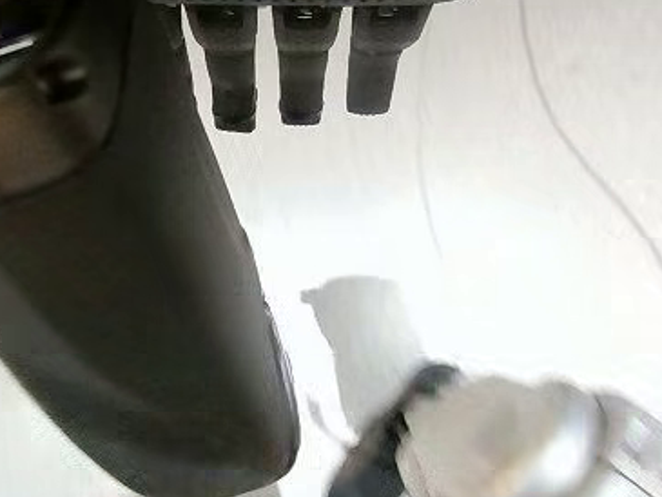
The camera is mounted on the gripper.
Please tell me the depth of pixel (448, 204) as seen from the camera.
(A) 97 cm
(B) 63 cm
B
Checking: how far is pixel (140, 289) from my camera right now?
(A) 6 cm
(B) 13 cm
A
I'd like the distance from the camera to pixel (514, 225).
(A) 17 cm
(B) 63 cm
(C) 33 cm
B
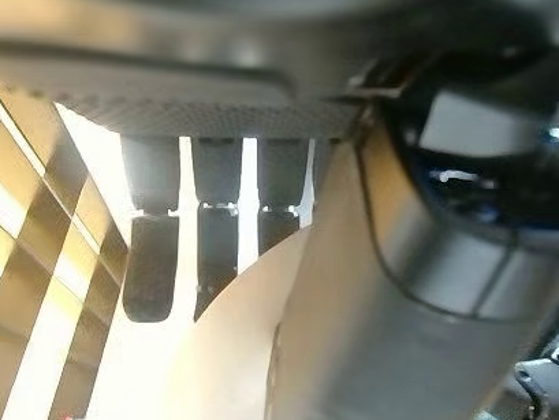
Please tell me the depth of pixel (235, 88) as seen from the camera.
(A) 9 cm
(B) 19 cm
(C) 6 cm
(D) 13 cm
C
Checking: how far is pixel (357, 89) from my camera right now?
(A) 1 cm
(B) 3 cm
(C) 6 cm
C
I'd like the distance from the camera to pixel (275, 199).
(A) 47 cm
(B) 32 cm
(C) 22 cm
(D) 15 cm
D
